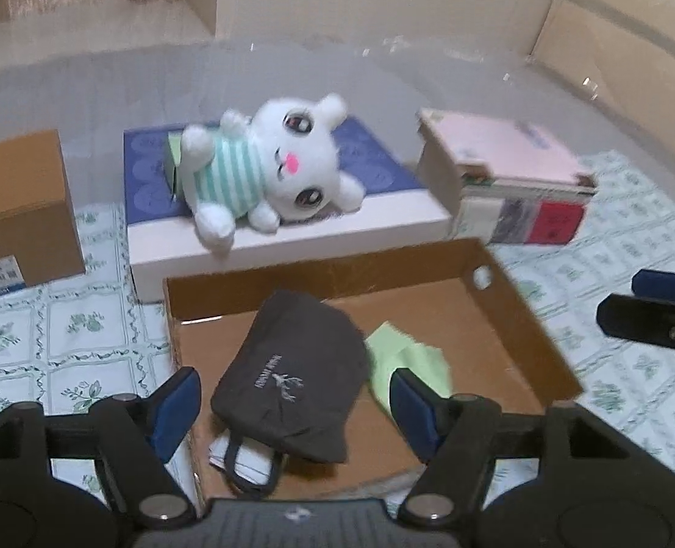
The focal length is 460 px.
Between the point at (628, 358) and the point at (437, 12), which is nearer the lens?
point at (628, 358)
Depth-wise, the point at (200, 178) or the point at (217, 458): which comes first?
point at (217, 458)
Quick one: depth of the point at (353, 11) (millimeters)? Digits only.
1174
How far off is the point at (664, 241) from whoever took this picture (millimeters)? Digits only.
724
